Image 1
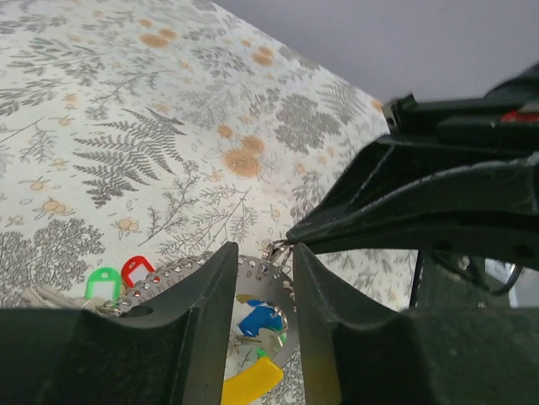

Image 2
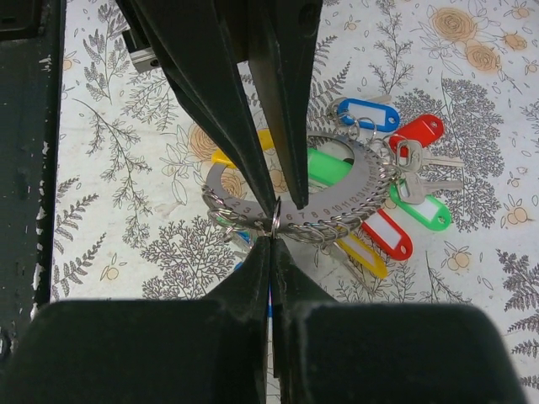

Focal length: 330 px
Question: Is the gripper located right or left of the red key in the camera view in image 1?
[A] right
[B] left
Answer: A

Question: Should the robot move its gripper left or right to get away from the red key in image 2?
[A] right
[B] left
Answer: B

